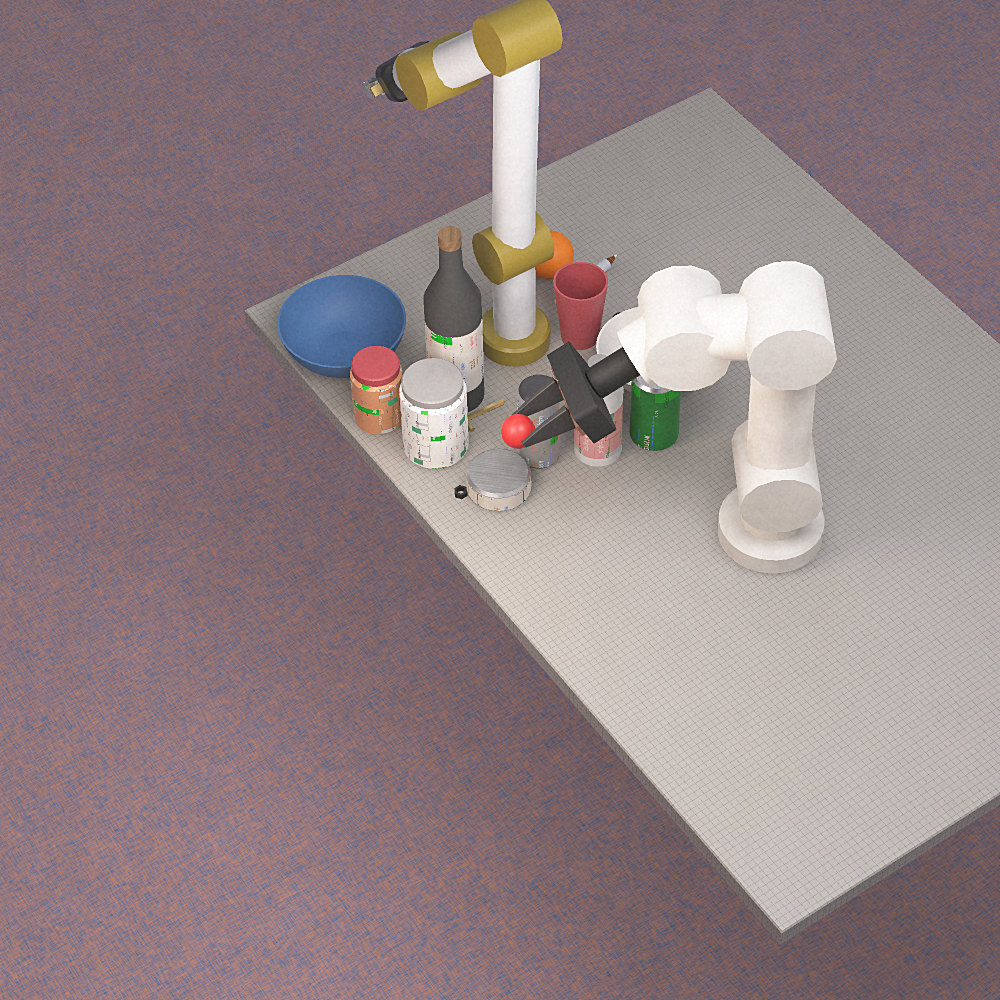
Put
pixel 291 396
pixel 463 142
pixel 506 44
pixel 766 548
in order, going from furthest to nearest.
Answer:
pixel 463 142 > pixel 291 396 > pixel 766 548 > pixel 506 44

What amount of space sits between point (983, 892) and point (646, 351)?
116.0cm

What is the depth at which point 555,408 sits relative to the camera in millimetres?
3212

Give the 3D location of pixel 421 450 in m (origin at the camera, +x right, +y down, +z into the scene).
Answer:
(-0.103, -0.065, 3.265)

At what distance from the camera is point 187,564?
13.363ft

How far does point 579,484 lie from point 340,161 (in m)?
1.601

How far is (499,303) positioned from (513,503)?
0.294m

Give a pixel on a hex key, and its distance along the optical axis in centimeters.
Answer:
(483,411), 335.2 centimeters

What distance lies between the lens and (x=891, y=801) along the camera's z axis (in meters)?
2.949

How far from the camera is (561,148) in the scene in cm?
470.6

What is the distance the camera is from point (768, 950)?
3.596 m

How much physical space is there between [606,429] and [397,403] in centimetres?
41.1

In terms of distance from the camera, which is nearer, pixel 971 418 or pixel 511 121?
pixel 511 121

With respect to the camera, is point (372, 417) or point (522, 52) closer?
point (522, 52)

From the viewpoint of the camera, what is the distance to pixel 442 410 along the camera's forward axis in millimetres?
3207

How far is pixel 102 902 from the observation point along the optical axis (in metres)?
3.666

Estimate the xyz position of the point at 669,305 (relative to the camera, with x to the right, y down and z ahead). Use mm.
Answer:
(202, -232, 2957)

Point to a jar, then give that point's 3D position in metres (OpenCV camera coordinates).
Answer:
(376, 389), at (-0.163, -0.145, 3.264)

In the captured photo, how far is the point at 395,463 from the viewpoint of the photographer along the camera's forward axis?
3.302 m
